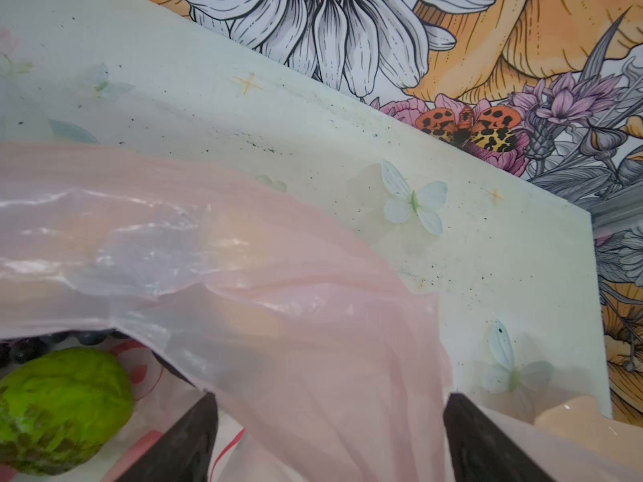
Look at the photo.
1. How far away does the spot at pixel (563, 182) sit from the point where this was shot, in cm? Digits only.
44.0
2. How far away does the spot at pixel (97, 107) sit from the point where this was shot, in cm? Digits only.
29.2
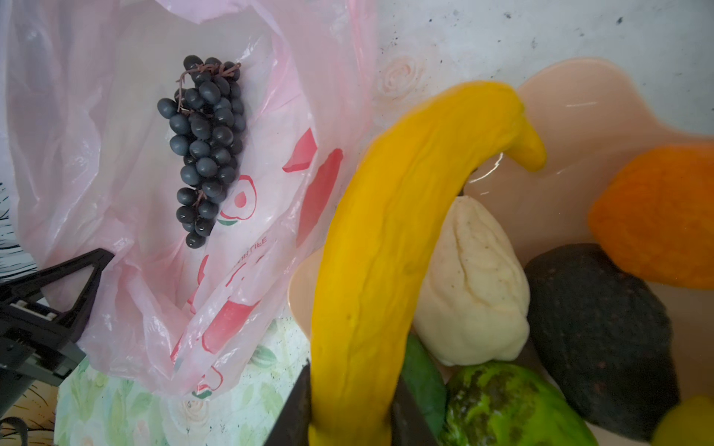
3. How far away does the cream pear at (471, 285) sit from the point where this was shot, in cm? Digits only.
12.0
4. How far away does the spot at pixel (560, 329) sit from the point where this was shot, in cm? Digits only.
11.9
